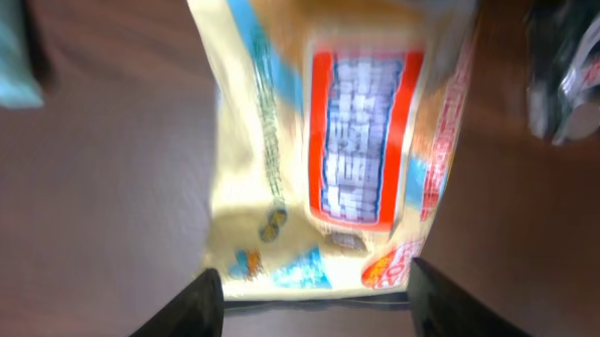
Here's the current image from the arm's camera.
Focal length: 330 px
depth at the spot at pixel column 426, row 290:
7.7 cm
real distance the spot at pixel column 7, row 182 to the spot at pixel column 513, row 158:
29.2 cm
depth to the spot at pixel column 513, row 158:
18.2 cm
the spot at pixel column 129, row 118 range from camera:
17.5 cm
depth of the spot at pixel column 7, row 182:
19.1 cm
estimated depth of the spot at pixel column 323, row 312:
23.0 cm
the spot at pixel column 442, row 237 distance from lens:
20.4 cm
